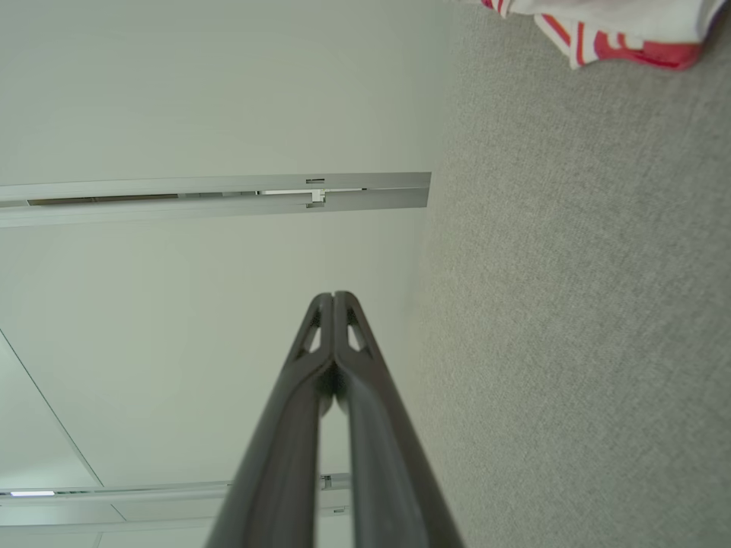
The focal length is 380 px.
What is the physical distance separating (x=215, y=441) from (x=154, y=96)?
3.119ft

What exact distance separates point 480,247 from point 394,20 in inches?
18.99

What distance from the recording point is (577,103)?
0.186m

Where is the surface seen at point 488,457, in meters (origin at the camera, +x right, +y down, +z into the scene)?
(0.091, 0.136, 0.290)

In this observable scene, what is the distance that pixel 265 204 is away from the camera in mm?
723

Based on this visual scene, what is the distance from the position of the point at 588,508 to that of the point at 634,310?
0.344 feet

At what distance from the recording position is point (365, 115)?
660 millimetres

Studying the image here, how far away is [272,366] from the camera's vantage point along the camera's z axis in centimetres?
94.8

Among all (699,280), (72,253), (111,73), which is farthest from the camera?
(72,253)

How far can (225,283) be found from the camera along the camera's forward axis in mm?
800

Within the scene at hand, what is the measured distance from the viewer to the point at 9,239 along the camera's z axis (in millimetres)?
658

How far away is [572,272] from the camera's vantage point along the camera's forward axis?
0.196m

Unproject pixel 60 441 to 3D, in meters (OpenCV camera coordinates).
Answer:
(-0.897, 0.497, 0.990)

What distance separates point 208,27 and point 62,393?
37.68 inches

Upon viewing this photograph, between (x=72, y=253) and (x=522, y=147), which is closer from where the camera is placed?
(x=522, y=147)

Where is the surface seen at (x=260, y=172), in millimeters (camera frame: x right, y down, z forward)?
(-196, -191, 687)

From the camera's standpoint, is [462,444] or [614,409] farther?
[462,444]

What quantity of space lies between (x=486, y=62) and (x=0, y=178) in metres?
0.843

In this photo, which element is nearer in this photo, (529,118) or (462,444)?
(529,118)

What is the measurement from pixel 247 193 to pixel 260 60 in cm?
23.7

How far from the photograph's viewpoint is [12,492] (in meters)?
1.102

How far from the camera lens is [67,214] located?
0.651 metres

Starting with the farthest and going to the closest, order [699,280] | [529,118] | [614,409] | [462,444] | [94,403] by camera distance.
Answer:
[94,403], [462,444], [529,118], [614,409], [699,280]
